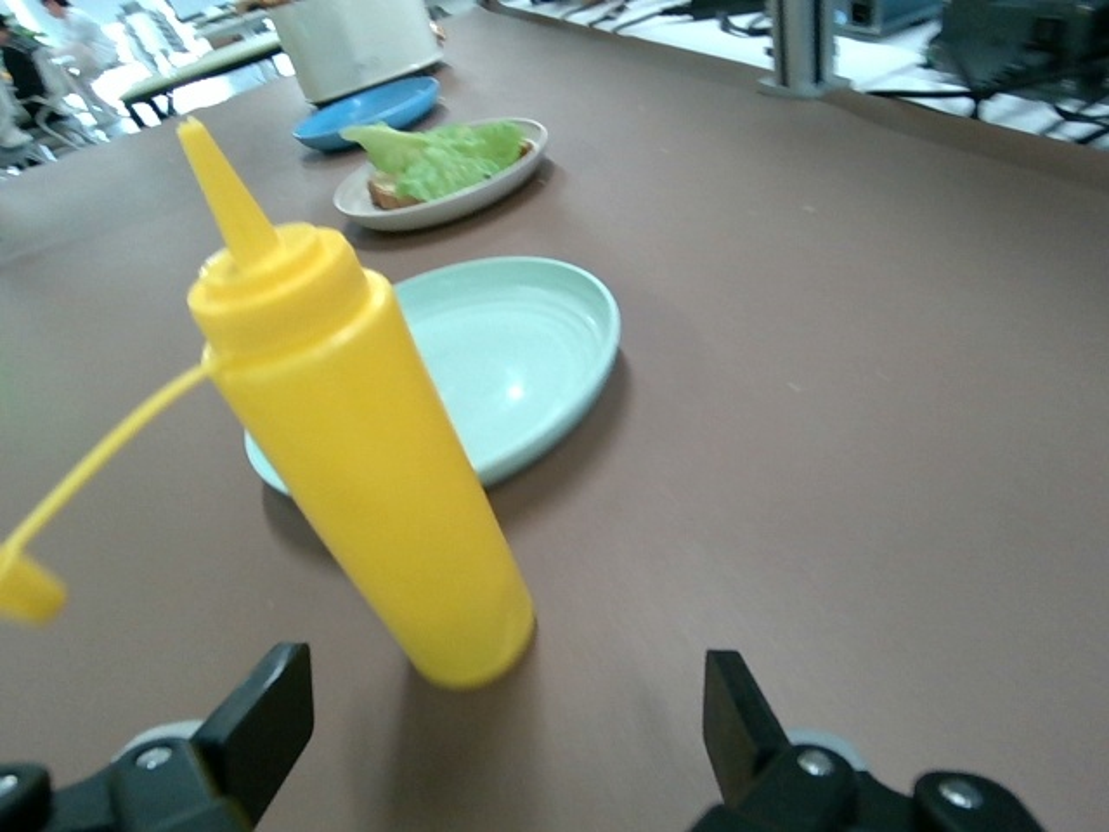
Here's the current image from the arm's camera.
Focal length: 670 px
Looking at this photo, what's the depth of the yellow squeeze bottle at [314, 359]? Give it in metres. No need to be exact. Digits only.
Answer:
0.14
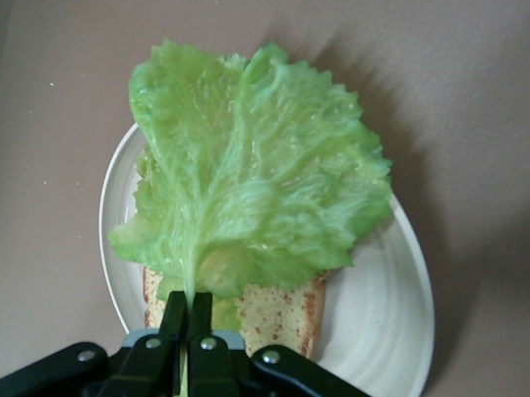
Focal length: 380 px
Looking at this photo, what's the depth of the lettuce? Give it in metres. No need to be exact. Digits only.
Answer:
0.14
